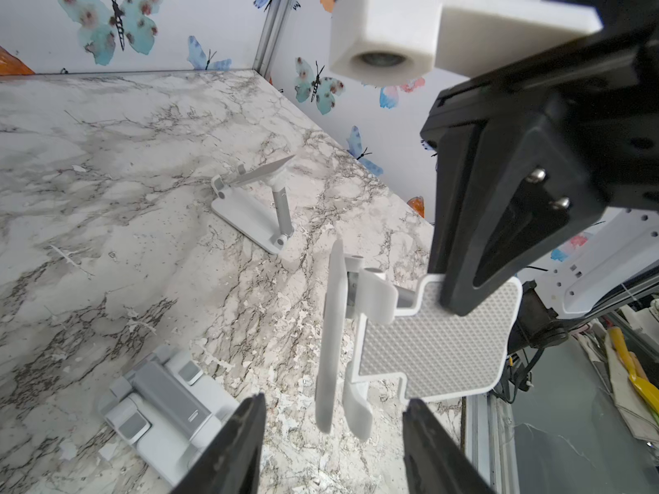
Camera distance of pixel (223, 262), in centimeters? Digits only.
34.1
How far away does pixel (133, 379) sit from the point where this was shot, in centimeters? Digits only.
22.1
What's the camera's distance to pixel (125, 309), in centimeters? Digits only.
25.9
